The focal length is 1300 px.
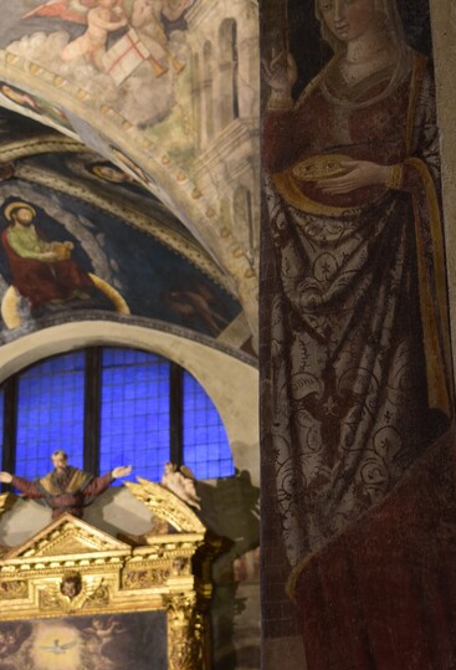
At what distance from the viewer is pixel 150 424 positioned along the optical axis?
47.0 ft

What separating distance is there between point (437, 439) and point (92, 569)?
9022 mm

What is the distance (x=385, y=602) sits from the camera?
14.7 feet

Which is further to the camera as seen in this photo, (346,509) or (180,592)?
(180,592)

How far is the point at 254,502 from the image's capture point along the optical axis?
13300 mm

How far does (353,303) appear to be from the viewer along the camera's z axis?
4958 millimetres

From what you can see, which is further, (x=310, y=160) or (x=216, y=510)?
(x=216, y=510)

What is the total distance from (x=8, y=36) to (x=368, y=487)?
694 cm

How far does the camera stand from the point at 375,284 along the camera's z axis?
496 cm

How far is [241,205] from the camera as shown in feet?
31.7

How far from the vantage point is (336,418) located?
4794 mm

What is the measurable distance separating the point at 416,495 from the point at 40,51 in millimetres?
6841

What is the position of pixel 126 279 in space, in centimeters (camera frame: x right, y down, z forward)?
(-107, -59, 1369)

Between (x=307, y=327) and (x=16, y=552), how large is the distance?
29.8 feet

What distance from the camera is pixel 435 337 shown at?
15.8 feet

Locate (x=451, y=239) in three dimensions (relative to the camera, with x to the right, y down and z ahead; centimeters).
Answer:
(62, -27, 365)

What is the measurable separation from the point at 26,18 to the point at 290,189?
229 inches

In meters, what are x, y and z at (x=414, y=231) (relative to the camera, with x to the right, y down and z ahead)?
(0.72, -0.40, 5.05)

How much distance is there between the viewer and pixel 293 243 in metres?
5.16

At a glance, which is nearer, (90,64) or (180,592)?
(90,64)

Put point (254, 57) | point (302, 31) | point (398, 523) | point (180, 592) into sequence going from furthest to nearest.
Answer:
point (180, 592) → point (254, 57) → point (302, 31) → point (398, 523)

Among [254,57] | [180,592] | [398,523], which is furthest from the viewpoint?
[180,592]

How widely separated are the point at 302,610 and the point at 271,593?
132mm
